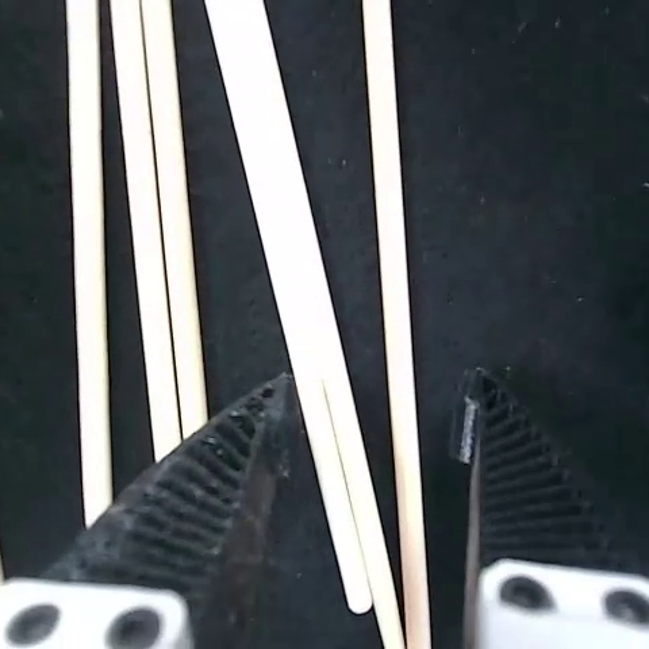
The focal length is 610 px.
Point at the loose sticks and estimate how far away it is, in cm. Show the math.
Location: (291, 299)
Edges: (283, 329), (334, 317)
Apparent size = √((334 - 283)² + (329 - 317)²) = 52 px
Real size ≈ 1.2 cm
Distance from the camera = focal length · real size / apparent size = 610 · 1.2 / 52 = 14.1 cm
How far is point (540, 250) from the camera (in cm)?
14.3
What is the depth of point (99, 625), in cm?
7.1
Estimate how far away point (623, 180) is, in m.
0.14
